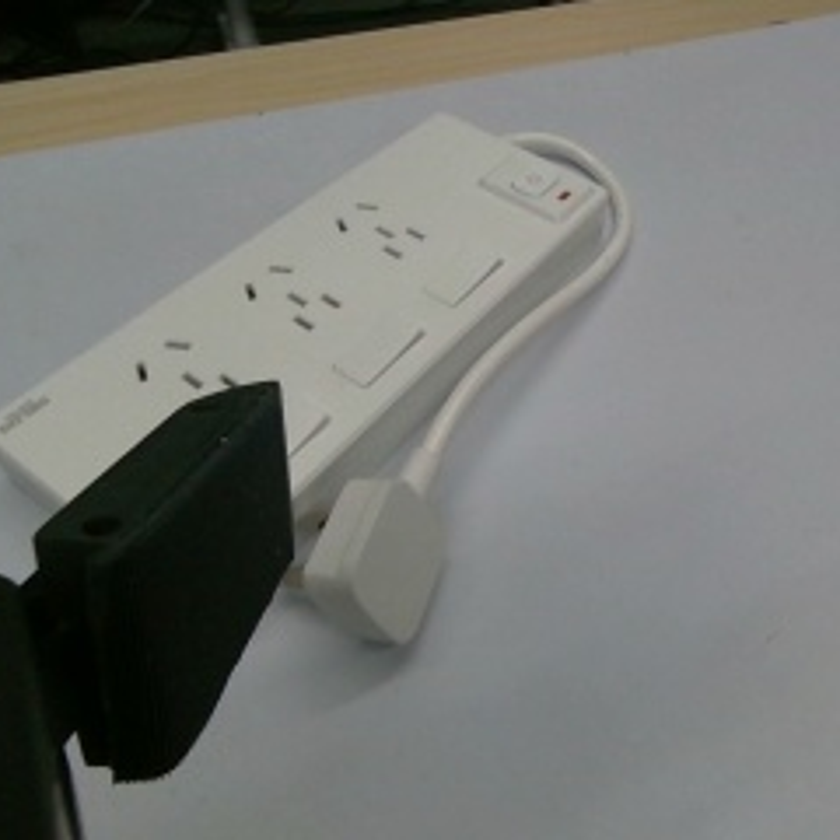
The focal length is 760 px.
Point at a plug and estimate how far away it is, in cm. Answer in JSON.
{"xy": [372, 568], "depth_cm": 18.8}
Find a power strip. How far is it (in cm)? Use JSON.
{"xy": [358, 306], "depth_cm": 25.1}
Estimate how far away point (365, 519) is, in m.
0.191
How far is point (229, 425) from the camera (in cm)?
9.0
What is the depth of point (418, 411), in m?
0.243
